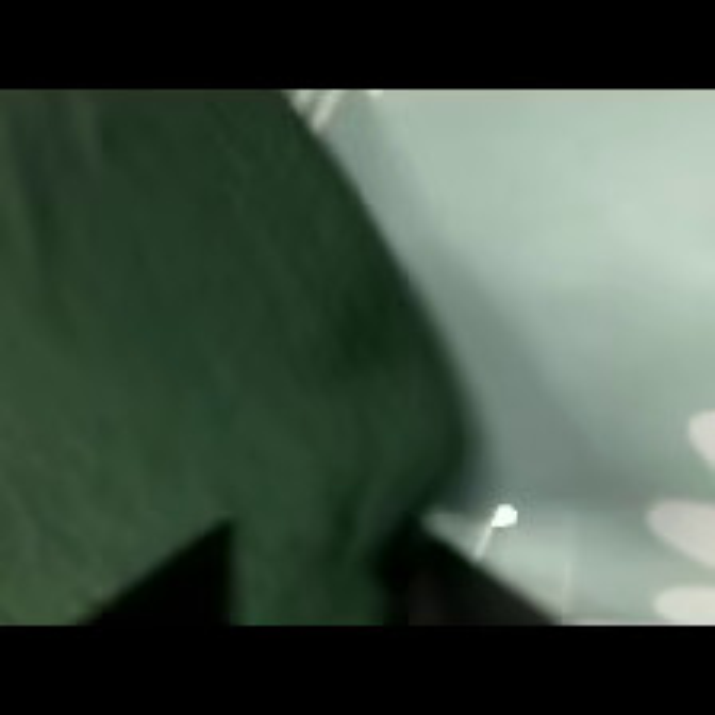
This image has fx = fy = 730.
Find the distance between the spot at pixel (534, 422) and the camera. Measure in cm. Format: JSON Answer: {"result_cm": 15}
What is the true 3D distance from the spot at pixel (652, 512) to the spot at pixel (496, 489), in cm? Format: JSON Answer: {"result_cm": 3}
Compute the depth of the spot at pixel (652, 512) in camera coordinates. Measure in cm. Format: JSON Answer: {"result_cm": 15}
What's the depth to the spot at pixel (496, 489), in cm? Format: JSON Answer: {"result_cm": 17}
